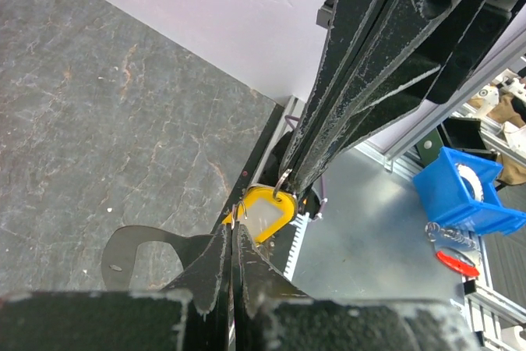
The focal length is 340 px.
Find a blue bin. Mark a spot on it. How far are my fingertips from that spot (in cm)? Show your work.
Where the fingertips would meet: at (232, 230), depth ≈ 14.9 cm
Blue bin: at (453, 208), depth ≈ 73.2 cm
Forward = object depth − fingertip depth = 73.2 − 14.9 = 58.3 cm
Right of the fingertips ≈ 47.6 cm
Down from the fingertips ≈ 2.7 cm
Total distance = √(forward² + right² + down²) = √(58.3² + 47.6² + 2.7²) = 75.3 cm
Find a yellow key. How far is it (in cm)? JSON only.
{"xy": [269, 207], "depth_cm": 15.4}
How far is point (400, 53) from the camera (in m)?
0.115
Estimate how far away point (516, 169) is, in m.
1.289
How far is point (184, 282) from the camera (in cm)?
8.5
